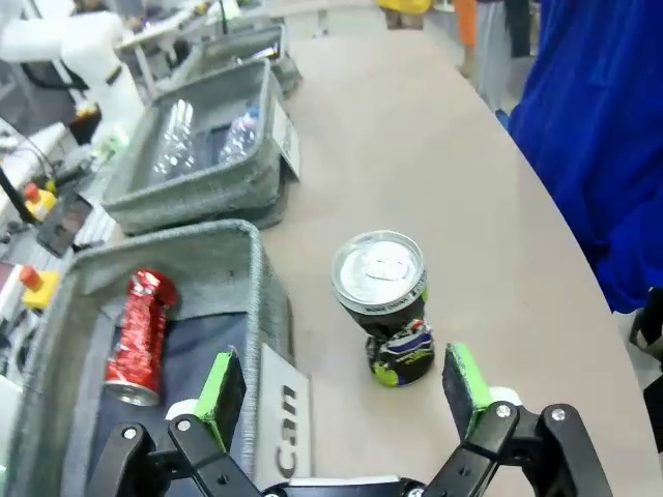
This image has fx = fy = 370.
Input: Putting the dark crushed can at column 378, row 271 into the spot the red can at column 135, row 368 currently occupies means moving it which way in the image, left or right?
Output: Left.
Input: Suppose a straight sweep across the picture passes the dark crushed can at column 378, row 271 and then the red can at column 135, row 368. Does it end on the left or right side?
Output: Left.
